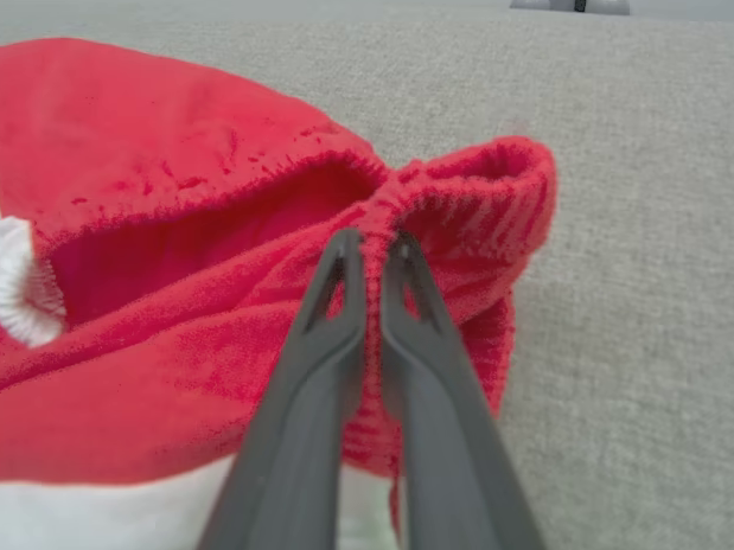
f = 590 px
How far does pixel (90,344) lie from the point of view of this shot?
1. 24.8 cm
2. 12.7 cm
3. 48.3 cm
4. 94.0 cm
2
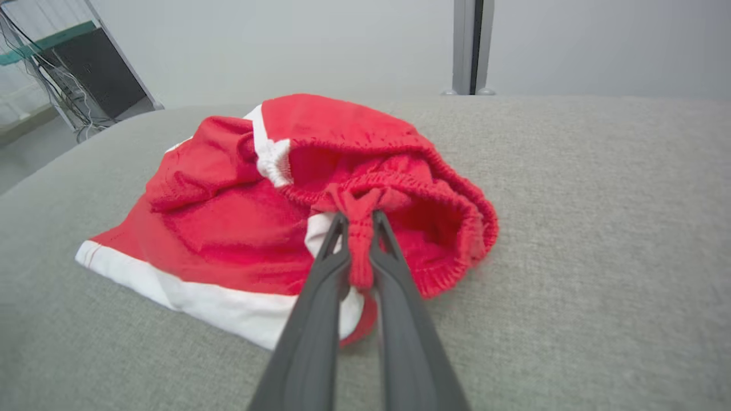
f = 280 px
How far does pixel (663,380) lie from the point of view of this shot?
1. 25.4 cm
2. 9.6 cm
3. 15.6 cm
2
